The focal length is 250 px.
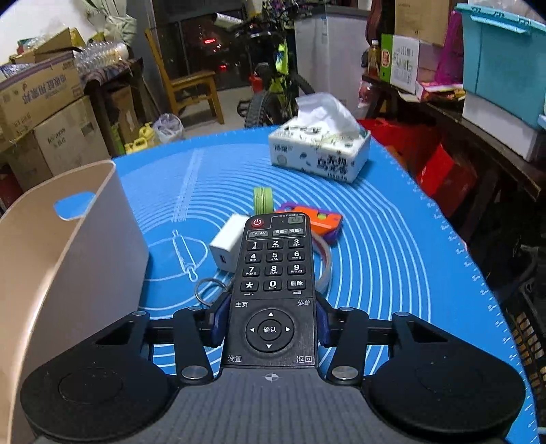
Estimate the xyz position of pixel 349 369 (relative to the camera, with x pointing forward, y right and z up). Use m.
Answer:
(0.059, 0.020, -0.034)

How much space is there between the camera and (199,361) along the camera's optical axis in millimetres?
62

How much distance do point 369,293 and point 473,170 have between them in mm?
708

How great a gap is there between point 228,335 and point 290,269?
43 millimetres

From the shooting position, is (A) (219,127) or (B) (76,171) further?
(A) (219,127)

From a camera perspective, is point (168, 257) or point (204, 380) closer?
point (204, 380)

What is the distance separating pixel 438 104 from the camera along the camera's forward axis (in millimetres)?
611

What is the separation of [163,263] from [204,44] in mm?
3060

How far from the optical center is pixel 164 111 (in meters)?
1.73

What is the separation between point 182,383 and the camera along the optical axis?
5.4 centimetres

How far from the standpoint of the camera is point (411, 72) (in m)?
0.65

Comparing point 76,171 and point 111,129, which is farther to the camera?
point 111,129

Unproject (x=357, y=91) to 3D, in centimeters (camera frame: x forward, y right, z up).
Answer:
(116.2, 46.2, 80.4)

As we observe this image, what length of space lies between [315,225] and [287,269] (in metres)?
0.14

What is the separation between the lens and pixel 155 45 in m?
1.34

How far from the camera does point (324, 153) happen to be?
0.32 metres

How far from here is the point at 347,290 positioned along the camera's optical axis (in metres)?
0.22

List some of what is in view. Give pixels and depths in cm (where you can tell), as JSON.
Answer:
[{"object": "key ring", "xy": [210, 290]}, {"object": "clear band", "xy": [326, 263]}, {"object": "white charger", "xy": [229, 246], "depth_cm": 22.9}, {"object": "black TV remote", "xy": [273, 273], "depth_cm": 12.0}, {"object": "bicycle", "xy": [276, 85], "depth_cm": 83.2}, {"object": "blue mat", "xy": [392, 239], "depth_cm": 25.9}]
